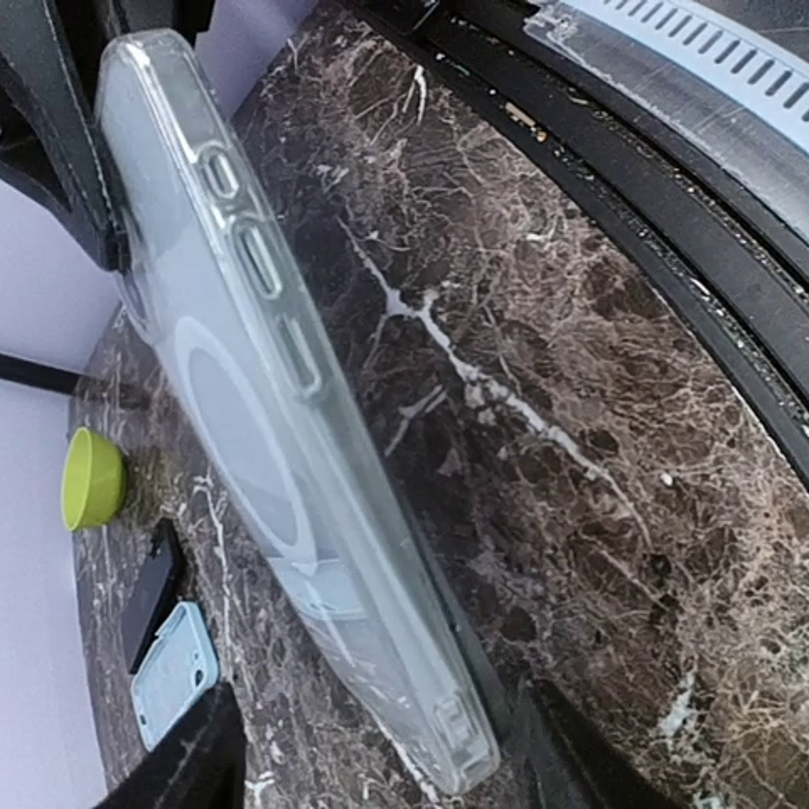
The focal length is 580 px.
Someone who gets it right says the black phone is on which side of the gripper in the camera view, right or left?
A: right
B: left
B
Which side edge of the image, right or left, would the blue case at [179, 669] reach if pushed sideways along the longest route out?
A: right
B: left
A
